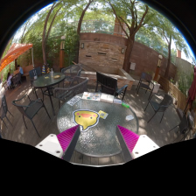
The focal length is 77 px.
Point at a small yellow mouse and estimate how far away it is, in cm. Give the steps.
Location: (86, 117)
Endpoints: (74, 120), (98, 120)
Size in the image = 98 − 74 = 24 px
Real size ≈ 20.6 cm
Depth = focal length × real size ÷ size in the image = 77 × 20.6 ÷ 24 = 66.1 cm
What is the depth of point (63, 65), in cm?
331.9
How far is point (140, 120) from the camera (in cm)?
163.9
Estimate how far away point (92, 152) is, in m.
0.405
